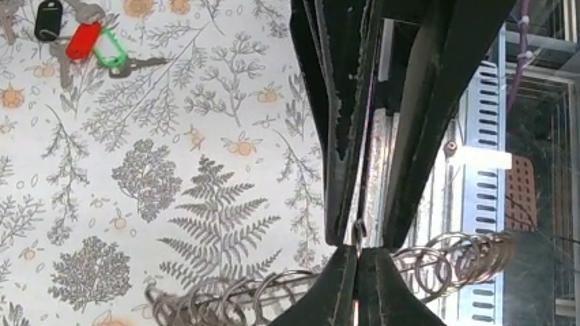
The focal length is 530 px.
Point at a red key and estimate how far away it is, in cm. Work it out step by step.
Position in the image: (85, 38)
Edge pixels: (73, 61), (92, 23)
Size in the image = sqrt((92 - 73)^2 + (61 - 23)^2) = 42 px
True size ≈ 4.1 cm
Distance = focal length * true size / size in the image = 530 * 4.1 / 42 = 51.7 cm
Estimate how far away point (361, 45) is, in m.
0.121
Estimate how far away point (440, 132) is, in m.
0.132
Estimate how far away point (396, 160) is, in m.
0.140
